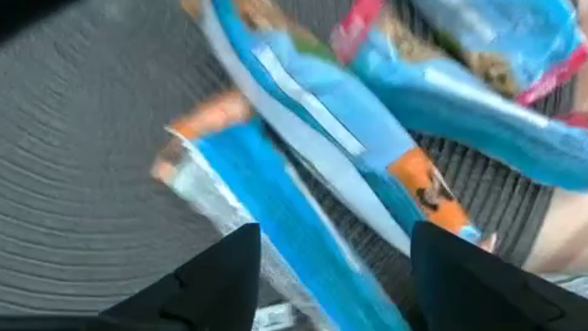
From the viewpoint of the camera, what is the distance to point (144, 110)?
0.14 meters

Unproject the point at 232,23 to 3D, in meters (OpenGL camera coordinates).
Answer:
(-0.018, 0.042, -0.120)

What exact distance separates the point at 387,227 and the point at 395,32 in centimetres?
6.5

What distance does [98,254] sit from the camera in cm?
14.0

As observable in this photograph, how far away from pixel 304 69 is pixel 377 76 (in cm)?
2.5

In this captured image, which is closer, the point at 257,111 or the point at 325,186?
the point at 257,111

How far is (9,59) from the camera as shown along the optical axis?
13.6cm

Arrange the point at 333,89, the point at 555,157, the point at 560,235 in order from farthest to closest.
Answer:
the point at 560,235 → the point at 555,157 → the point at 333,89

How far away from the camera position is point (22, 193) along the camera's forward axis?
0.14m

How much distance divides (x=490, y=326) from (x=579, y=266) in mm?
146

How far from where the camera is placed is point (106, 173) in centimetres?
14.1

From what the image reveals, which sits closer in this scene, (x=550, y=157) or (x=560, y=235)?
(x=550, y=157)

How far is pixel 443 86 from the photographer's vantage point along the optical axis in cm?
13.3

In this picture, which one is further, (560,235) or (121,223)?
(560,235)

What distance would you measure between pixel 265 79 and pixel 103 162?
0.06 metres

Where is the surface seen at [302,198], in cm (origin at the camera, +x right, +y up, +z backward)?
(0.3, -1.1, -14.0)

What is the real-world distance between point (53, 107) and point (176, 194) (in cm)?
5.0

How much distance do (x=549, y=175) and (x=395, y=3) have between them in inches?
3.54

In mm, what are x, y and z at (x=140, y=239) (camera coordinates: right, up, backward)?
(-54, -26, -143)

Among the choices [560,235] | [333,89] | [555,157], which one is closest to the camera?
[333,89]

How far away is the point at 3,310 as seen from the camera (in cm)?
13.4

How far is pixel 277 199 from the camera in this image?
0.14 metres

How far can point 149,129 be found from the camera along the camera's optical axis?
0.14 m
